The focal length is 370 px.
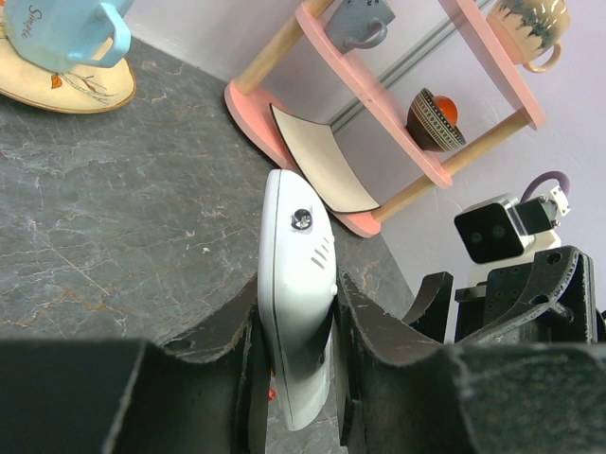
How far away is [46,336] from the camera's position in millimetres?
252

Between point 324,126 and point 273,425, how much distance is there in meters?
0.588

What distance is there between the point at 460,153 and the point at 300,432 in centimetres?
53.3

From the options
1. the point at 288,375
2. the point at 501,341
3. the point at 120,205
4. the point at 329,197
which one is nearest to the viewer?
the point at 288,375

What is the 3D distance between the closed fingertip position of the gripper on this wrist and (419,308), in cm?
12.7

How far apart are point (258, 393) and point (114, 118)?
1.346 ft

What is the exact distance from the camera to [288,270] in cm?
9.3

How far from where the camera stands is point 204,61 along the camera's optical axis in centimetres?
63.5

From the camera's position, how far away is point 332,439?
15.45 inches

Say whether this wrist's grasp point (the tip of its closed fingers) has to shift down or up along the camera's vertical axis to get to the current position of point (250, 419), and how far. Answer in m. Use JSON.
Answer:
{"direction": "down", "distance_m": 0.024}

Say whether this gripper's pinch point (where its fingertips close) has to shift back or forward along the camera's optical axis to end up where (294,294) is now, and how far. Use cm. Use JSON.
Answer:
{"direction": "back", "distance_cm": 5.5}

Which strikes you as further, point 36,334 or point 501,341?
point 36,334

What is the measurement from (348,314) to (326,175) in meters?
0.584

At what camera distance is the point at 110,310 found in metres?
0.293

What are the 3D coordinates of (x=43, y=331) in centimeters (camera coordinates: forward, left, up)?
(25.1, 18.2, -7.1)

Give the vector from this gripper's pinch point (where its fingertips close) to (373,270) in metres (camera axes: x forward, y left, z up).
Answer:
(0.547, -0.123, -0.061)

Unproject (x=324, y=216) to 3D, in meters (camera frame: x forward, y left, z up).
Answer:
(0.104, -0.004, 0.003)

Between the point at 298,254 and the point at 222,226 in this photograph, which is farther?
the point at 222,226

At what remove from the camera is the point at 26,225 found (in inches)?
11.09

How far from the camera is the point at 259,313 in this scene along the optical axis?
0.100m

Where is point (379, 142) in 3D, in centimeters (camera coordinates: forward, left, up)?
(87.2, -16.5, 20.1)

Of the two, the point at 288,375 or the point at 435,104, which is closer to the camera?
the point at 288,375

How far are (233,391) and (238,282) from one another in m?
0.359

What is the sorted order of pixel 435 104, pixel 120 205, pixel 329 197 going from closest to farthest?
pixel 120 205
pixel 435 104
pixel 329 197

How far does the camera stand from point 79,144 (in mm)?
357

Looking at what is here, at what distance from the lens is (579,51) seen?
0.661 m

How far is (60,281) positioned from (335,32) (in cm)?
47.7
